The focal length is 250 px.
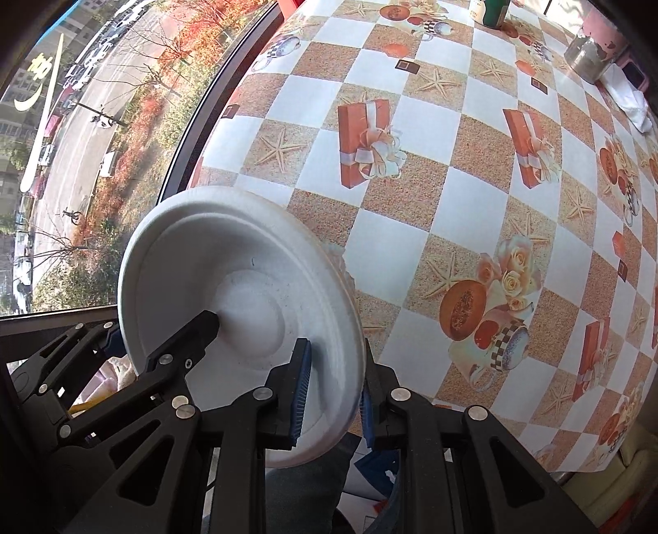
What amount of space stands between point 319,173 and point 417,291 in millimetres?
129

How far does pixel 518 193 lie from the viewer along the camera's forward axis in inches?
6.76

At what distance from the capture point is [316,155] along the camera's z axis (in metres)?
0.206

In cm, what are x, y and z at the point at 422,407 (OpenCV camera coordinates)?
(3.0, 4.1, 7.0)

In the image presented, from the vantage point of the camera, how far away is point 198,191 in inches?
3.83

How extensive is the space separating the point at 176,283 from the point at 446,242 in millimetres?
199

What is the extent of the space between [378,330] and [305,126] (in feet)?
0.643

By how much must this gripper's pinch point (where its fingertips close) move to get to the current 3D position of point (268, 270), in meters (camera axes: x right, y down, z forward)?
(-0.034, -0.041, 0.005)

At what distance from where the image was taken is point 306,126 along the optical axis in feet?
0.676

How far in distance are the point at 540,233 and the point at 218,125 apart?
0.346m

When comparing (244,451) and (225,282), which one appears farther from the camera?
(225,282)

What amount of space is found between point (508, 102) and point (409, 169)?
0.154 metres

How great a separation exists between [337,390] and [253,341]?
7.5 centimetres

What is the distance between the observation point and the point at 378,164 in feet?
0.645

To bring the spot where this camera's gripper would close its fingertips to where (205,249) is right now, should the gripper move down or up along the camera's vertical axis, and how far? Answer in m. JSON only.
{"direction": "up", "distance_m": 0.054}

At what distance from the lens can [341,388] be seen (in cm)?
9.1

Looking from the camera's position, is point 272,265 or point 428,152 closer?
point 272,265

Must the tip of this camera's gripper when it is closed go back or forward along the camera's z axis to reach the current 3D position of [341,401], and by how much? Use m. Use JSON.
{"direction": "back", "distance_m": 0.038}

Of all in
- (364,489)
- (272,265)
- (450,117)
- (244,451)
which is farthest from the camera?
(364,489)

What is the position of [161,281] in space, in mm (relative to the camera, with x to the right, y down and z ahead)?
(-105, 1, 132)

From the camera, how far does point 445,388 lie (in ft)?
0.628

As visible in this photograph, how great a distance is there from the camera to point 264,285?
0.457ft

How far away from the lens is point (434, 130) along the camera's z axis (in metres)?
0.185

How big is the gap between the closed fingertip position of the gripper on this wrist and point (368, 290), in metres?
0.084

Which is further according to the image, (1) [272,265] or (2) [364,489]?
(2) [364,489]

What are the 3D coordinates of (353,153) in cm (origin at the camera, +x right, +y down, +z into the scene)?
(2.0, -10.9, 20.0)

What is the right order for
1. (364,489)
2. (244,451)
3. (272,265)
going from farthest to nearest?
(364,489) → (272,265) → (244,451)
